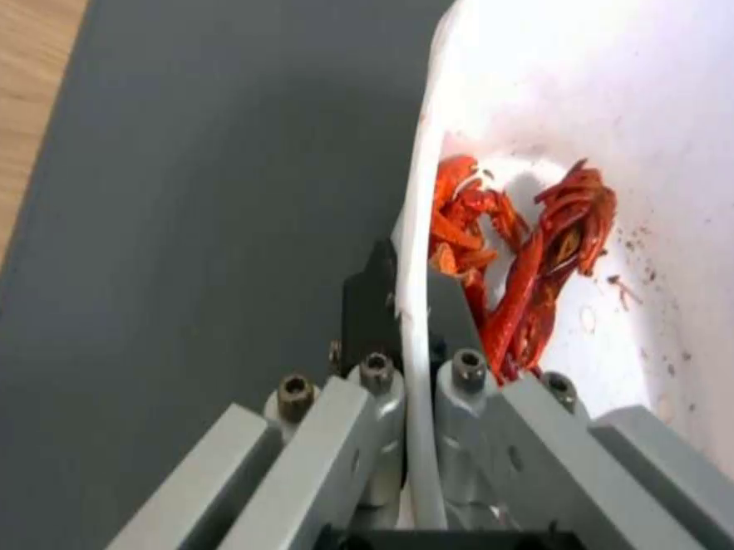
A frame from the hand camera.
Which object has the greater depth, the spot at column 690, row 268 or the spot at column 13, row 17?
the spot at column 690, row 268
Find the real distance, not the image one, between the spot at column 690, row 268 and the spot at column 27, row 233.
11.4 inches
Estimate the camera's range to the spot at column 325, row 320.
7.2 inches
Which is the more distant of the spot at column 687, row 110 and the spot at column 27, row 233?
the spot at column 687, row 110
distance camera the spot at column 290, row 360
6.8 inches
